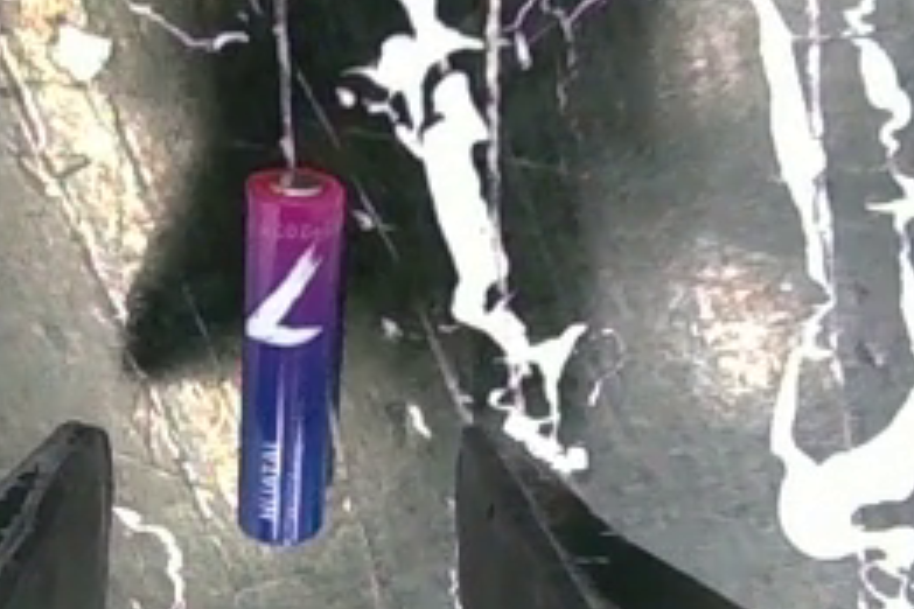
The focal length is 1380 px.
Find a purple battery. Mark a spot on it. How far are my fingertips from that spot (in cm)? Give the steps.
Where the fingertips would meet: pixel (288, 473), depth ≈ 14.9 cm
Purple battery: pixel (295, 208), depth ≈ 14.3 cm
Forward = object depth - fingertip depth = 14.3 - 14.9 = -0.6 cm
Right of the fingertips ≈ 0.1 cm
Down from the fingertips ≈ -2.8 cm
Total distance = √(forward² + right² + down²) = √((-0.6)² + 0.1² + (-2.8)²) = 2.9 cm
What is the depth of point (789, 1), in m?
0.138
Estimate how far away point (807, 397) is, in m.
0.156
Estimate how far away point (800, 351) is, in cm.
15.3
